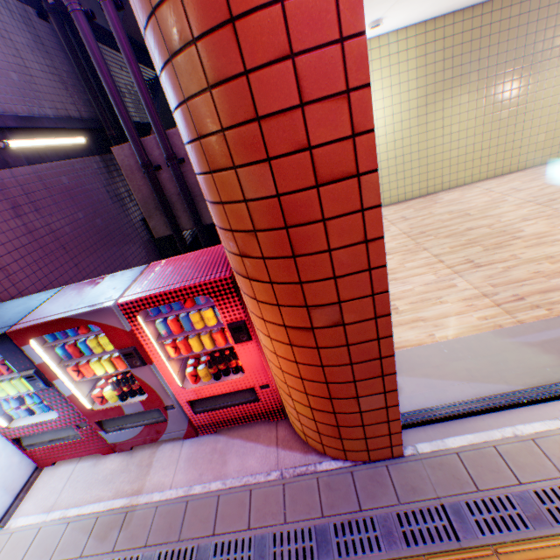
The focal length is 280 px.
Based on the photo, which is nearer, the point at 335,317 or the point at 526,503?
the point at 335,317

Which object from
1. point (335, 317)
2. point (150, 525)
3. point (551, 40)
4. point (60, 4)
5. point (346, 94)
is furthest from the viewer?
point (551, 40)

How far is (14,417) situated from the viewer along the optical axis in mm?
3504

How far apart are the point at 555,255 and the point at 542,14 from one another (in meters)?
6.83

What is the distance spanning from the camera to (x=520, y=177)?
8375 mm

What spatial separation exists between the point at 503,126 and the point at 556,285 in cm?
648

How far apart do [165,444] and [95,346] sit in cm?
161

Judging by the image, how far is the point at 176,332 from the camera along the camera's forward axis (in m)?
2.95

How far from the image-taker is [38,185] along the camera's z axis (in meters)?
4.98

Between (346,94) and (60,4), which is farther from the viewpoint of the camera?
(60,4)

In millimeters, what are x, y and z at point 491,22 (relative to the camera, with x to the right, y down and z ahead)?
(5324, -6493, 7055)

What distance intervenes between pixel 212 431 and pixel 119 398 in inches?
46.4

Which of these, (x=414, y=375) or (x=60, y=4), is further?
(x=60, y=4)

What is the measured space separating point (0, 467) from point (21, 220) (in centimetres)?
350

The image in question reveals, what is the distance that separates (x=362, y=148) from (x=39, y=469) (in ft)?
17.4

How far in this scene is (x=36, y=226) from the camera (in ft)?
15.5

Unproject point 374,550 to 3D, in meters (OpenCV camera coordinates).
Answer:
(0.76, 2.17, 2.24)

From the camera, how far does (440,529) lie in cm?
225

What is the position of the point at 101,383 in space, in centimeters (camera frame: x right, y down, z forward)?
(-215, 125, 337)

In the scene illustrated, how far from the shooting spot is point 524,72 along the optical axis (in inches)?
298

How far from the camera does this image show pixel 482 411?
2904 mm

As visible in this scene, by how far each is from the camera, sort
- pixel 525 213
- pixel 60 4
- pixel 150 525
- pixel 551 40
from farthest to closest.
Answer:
pixel 551 40 → pixel 525 213 → pixel 60 4 → pixel 150 525

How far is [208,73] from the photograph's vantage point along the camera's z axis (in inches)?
54.4
